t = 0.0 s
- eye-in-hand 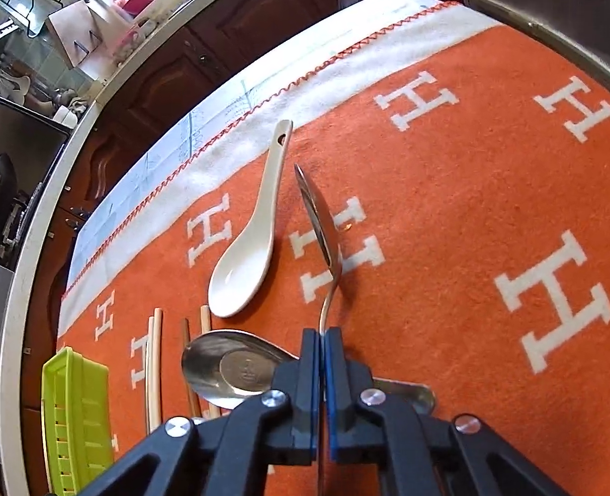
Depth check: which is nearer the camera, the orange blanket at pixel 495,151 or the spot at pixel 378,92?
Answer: The orange blanket at pixel 495,151
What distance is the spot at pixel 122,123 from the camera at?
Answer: Approx. 30.6 inches
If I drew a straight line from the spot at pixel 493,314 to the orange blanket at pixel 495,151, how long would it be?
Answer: Approx. 3.4 inches
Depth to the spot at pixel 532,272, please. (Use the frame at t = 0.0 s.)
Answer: Approx. 4.1 inches
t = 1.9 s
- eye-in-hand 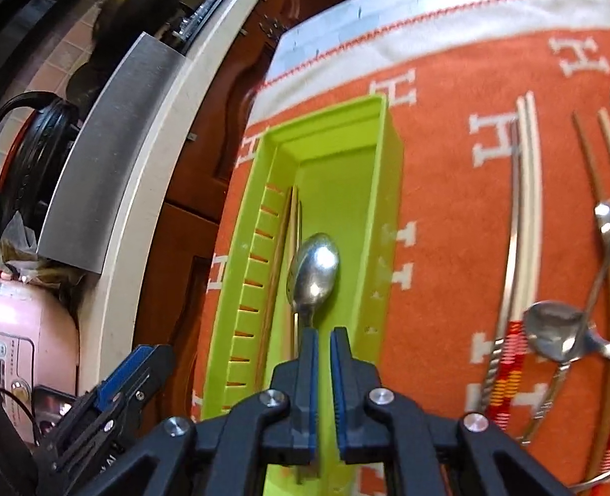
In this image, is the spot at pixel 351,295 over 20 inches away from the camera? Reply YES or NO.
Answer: NO
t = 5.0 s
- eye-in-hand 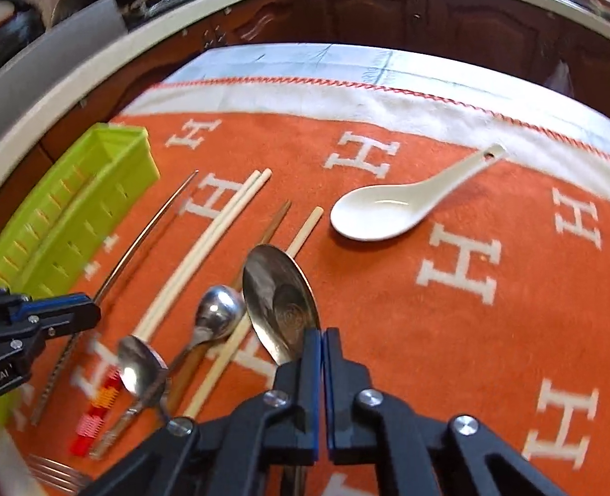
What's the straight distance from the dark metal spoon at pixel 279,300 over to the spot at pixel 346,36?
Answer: Approx. 36.2 inches
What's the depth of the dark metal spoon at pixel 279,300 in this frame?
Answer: Approx. 5.4 inches
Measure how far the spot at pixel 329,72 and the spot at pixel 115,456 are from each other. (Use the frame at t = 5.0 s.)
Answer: Approx. 15.9 inches
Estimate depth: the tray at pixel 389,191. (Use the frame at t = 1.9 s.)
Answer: Approx. 7.3 inches
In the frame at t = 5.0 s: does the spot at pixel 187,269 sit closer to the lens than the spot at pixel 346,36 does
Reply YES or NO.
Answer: YES
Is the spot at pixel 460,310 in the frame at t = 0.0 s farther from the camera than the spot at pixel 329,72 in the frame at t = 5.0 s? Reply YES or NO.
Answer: NO
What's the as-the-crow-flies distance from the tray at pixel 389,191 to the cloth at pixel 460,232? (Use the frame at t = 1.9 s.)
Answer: Approx. 2.0 inches
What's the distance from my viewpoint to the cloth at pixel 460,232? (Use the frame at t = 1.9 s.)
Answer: Approx. 6.7 inches
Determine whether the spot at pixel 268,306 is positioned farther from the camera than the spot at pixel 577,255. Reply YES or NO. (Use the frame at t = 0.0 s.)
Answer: YES
